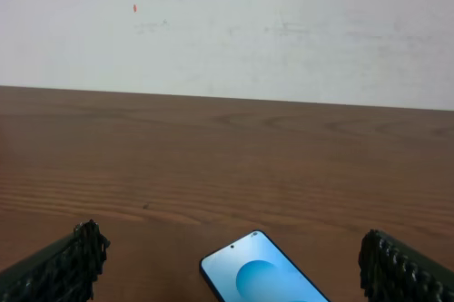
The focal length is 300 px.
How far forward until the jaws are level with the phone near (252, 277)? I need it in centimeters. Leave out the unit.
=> 10.9
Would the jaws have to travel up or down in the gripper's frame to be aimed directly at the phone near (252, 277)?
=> down
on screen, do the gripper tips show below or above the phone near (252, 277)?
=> above
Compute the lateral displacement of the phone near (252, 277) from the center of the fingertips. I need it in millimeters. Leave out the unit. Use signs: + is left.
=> -19
